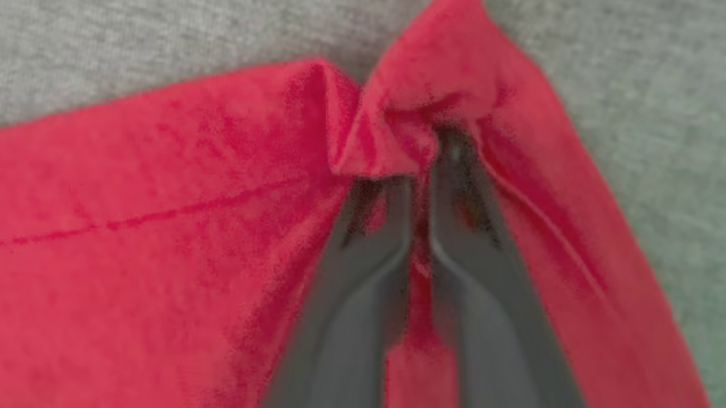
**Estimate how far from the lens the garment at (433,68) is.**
0.08 m

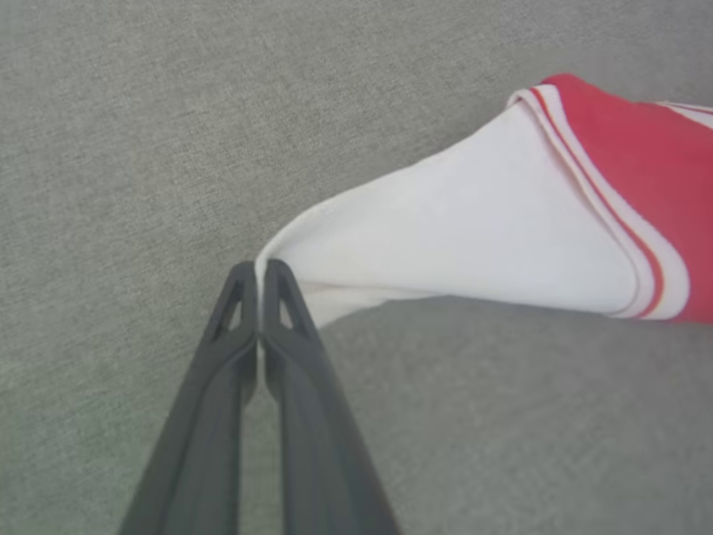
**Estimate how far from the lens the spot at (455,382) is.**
0.17 m

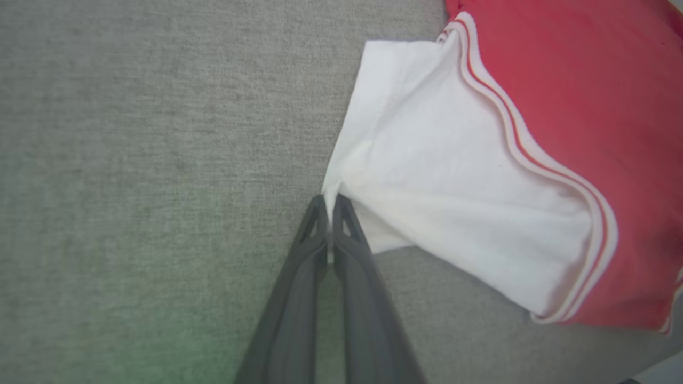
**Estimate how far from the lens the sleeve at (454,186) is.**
0.12 m

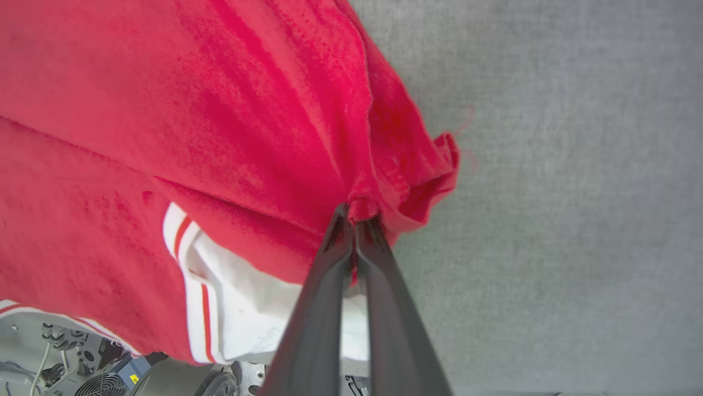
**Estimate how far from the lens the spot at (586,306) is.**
0.13 m

